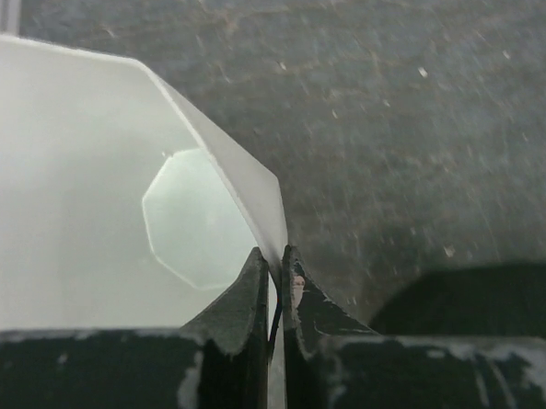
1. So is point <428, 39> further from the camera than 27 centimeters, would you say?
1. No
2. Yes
2
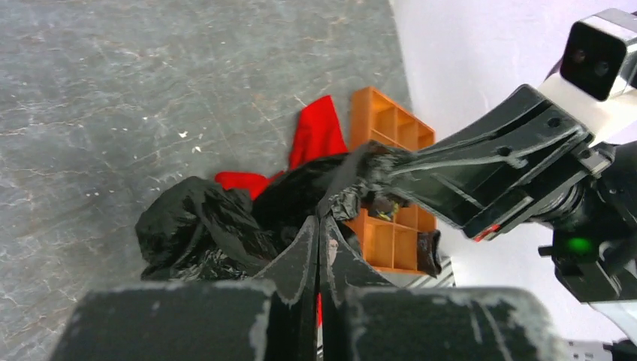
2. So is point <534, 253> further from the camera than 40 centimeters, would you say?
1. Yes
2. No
1
